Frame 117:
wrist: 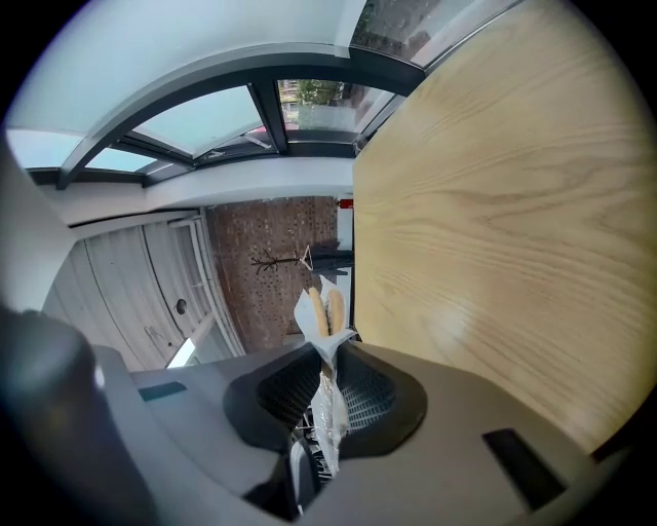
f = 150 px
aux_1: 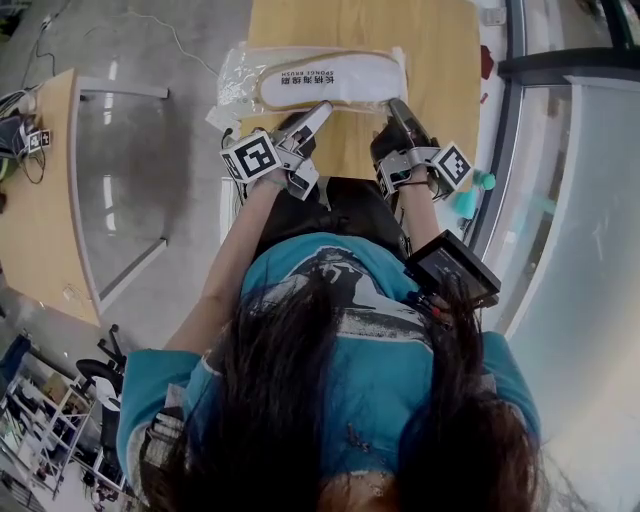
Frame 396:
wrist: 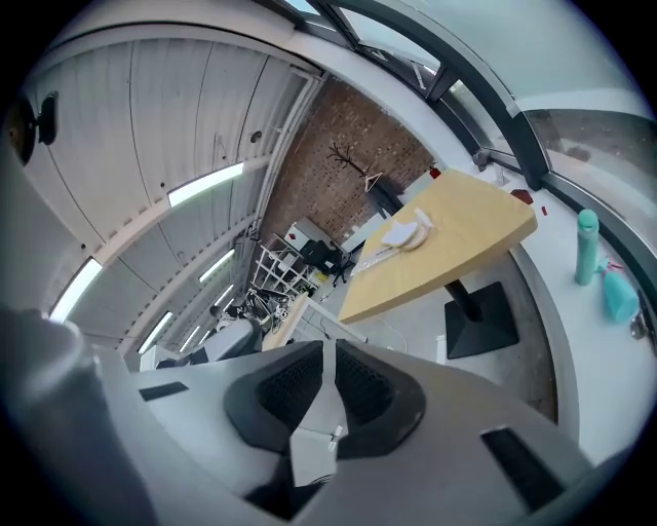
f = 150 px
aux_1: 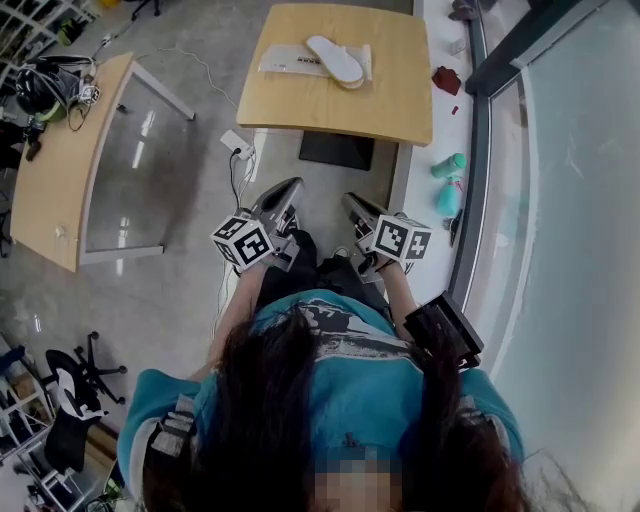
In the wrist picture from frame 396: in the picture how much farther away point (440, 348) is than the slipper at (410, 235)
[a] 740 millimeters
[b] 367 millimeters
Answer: [b] 367 millimeters
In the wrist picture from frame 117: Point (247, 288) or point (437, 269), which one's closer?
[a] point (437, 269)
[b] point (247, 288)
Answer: [a] point (437, 269)
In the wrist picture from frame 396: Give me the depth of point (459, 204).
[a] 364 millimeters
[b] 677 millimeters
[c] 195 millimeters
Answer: [a] 364 millimeters
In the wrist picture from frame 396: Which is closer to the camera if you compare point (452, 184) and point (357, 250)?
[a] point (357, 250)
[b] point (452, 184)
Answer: [b] point (452, 184)
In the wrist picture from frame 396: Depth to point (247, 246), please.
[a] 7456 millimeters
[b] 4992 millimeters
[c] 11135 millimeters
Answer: [b] 4992 millimeters
